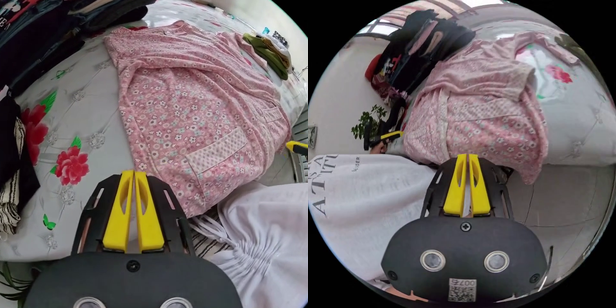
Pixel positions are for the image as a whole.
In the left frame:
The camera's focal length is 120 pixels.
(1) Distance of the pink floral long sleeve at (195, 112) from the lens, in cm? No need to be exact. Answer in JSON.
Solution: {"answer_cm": 26}
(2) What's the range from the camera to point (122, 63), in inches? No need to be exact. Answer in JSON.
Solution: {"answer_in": 11}
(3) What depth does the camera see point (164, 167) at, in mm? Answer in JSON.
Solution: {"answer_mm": 222}
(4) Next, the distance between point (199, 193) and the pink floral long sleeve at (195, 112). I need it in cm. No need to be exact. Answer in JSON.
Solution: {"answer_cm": 17}
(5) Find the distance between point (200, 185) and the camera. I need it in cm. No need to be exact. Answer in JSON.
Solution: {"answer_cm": 22}
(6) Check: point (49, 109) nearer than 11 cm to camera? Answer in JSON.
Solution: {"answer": false}
